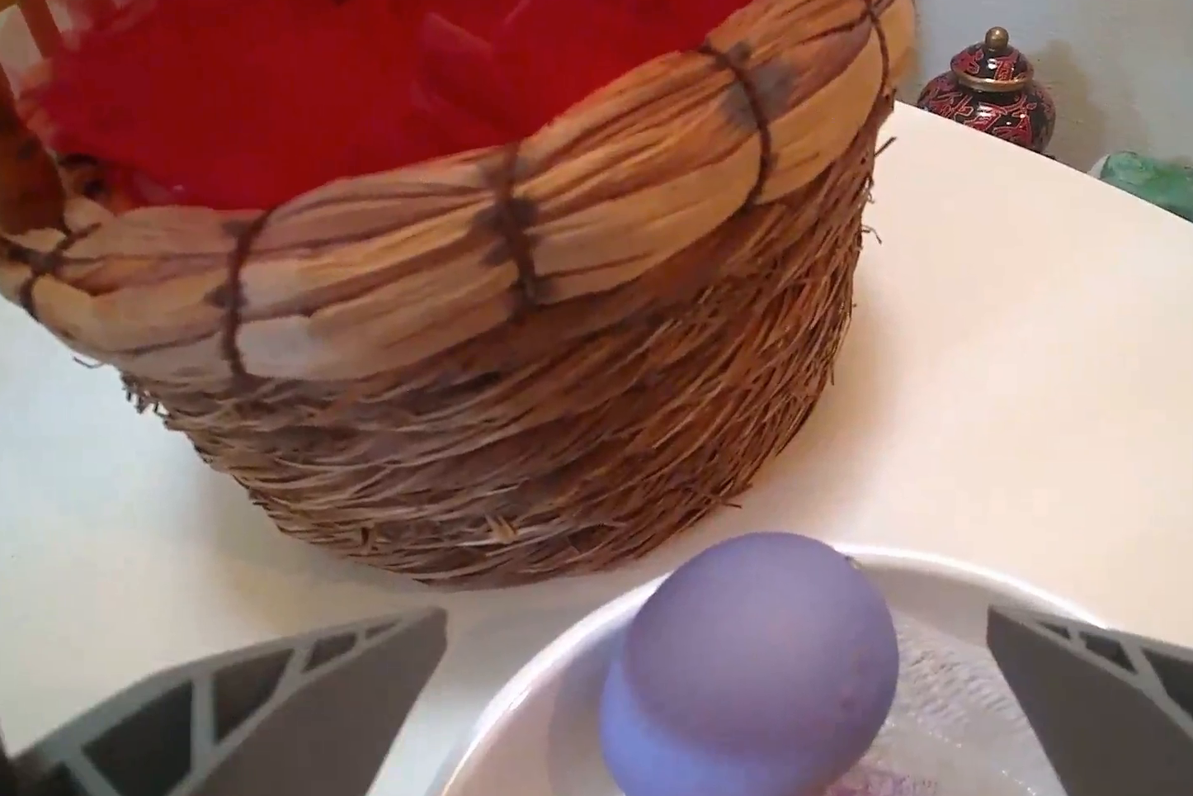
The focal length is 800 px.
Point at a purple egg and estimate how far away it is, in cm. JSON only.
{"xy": [751, 679], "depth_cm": 11.2}
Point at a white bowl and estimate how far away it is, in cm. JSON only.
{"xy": [473, 791], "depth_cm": 12.2}
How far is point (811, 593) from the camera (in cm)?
11.5
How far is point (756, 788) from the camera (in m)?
0.11
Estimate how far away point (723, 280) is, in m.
0.15
